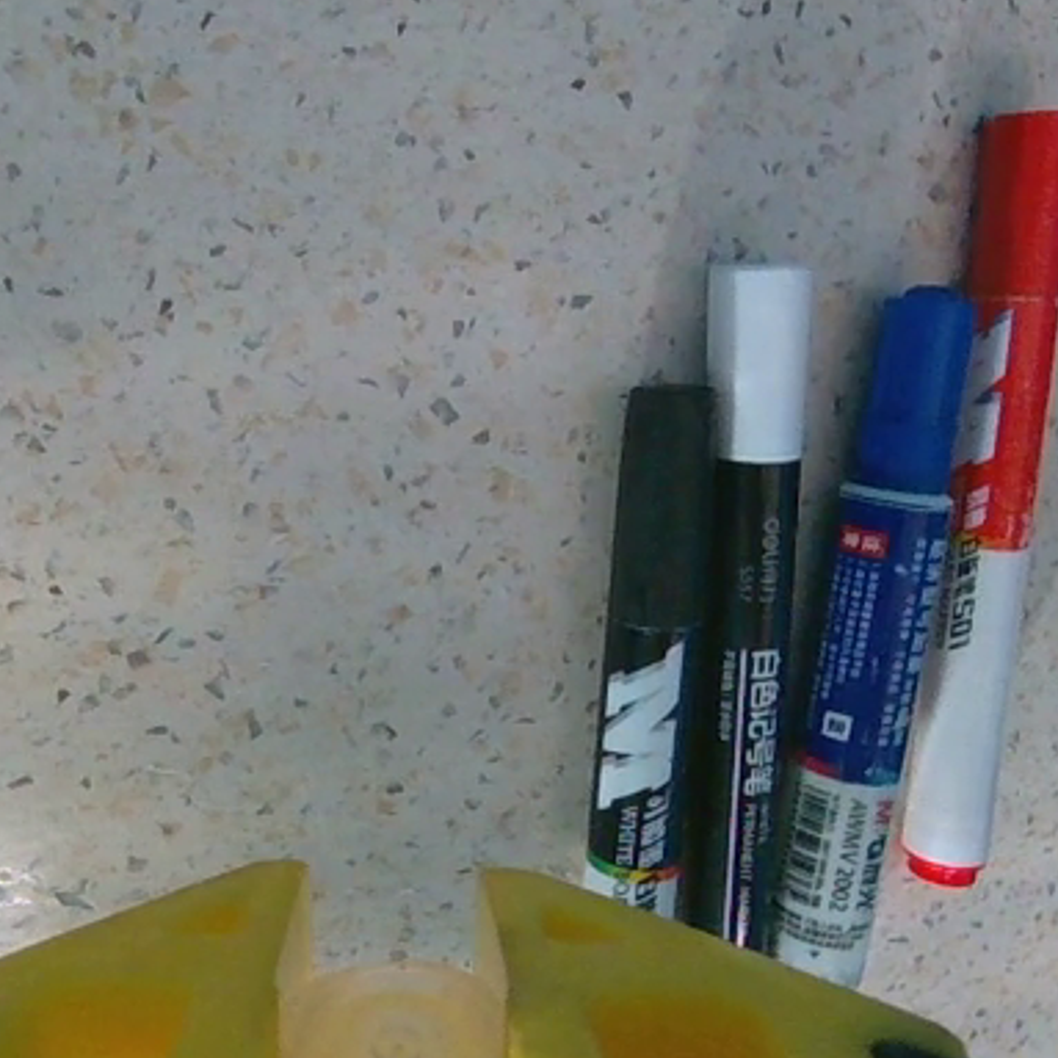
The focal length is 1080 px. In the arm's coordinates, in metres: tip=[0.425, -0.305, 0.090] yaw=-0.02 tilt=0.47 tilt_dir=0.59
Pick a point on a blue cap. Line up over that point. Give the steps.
Blue cap: pixel (924, 324)
Where the gripper would land: (390, 923)
Gap right in the image ≈ 0.120 m
Gap up in the image ≈ 0.049 m
Image right, in the arm's axes = (cos(yaw), sin(yaw)) = (cos(-0.02), sin(-0.02)) = (1.000, -0.020)
Image up, in the arm's axes = (-sin(yaw), cos(yaw)) = (0.020, 1.000)
Move = gap right × image right + gap up × image up = 0.120 × (1.000, -0.020) + 0.049 × (0.020, 1.000) = (0.121, 0.047) m
Target = tip + move = (0.425, -0.305) + (0.121, 0.047) = (0.546, -0.258) m
Distance to move = √(0.121² + 0.047²) = 0.130 m
Lined up before moving (within 0.02 m)? 0.130 ≥ 0.02, so no
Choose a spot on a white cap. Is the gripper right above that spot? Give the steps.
White cap: pixel (758, 308)
Where the gripper would land: (390, 923)
Gap right in the image ≈ 0.085 m
Gap up in the image ≈ 0.052 m
Image right, in the arm's axes = (cos(yaw), sin(yaw)) = (cos(-0.02), sin(-0.02)) = (1.000, -0.020)
Image up, in the arm's axes = (-sin(yaw), cos(yaw)) = (0.020, 1.000)
Move = gap right × image right + gap up × image up = 0.085 × (1.000, -0.020) + 0.052 × (0.020, 1.000) = (0.086, 0.050) m
Target = tip + move = (0.425, -0.305) + (0.086, 0.050) = (0.511, -0.255) m
Distance to move = √(0.086² + 0.050²) = 0.099 m
Lined up (within 0.02 m)? 0.099 ≥ 0.02, so no
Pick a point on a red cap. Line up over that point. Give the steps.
Red cap: pixel (937, 874)
Where the gripper would land: (390, 923)
Gap right in the image ≈ 0.140 m
Gap up in the image ≈ -0.057 m (measured parallel to the ground, though from here the point appears above the landing spot)
Image right, in the arm's axes = (cos(yaw), sin(yaw)) = (cos(-0.02), sin(-0.02)) = (1.000, -0.020)
Image up, in the arm's axes = (-sin(yaw), cos(yaw)) = (0.020, 1.000)
Move = gap right × image right + gap up × image up = 0.140 × (1.000, -0.020) + (-0.057) × (0.020, 1.000) = (0.139, -0.060) m
Target = tip + move = (0.425, -0.305) + (0.139, -0.060) = (0.564, -0.365) m
Distance to move = √(0.139² + (-0.060)²) = 0.151 m
Lined up before moving (within 0.02 m)? 0.151 ≥ 0.02, so no
